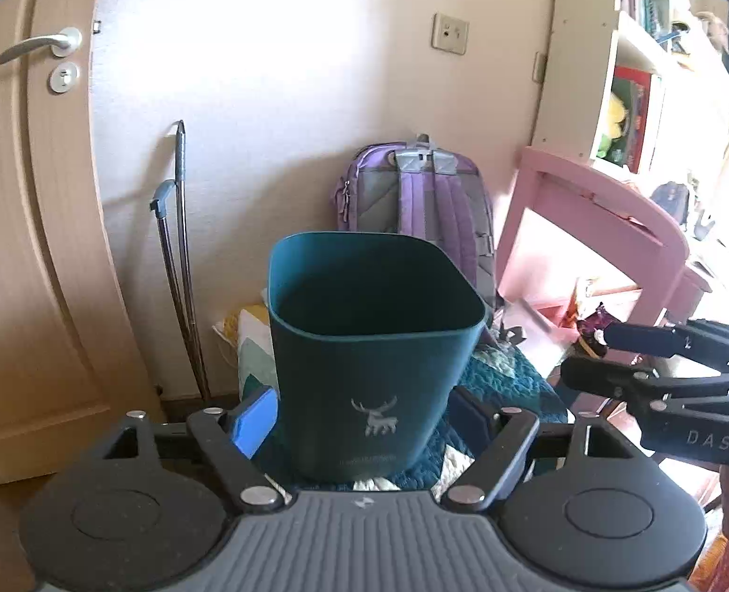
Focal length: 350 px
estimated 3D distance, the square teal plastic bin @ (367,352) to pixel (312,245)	22 cm.
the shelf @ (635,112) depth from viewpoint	57 cm.
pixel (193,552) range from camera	4 cm.
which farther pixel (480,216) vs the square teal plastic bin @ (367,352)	Pixel (480,216).
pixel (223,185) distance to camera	63 cm.
